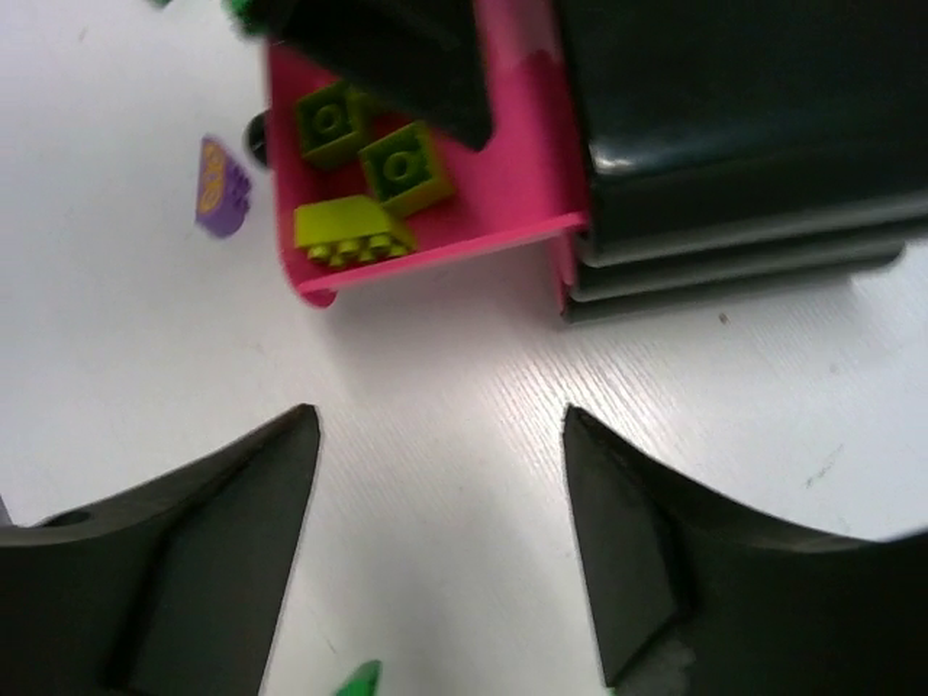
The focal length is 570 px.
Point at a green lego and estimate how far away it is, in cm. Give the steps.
Pixel: (403, 170)
Edge pixels: (388, 135), (422, 209)
Size in the image = sqrt((422 - 388)^2 + (209 - 135)^2) = 81 px
Real size: about 3.6 cm
Distance = focal length * real size / size in the image = 570 * 3.6 / 81 = 25.3 cm
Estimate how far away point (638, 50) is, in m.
0.20
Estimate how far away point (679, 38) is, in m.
0.20
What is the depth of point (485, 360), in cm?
37.6
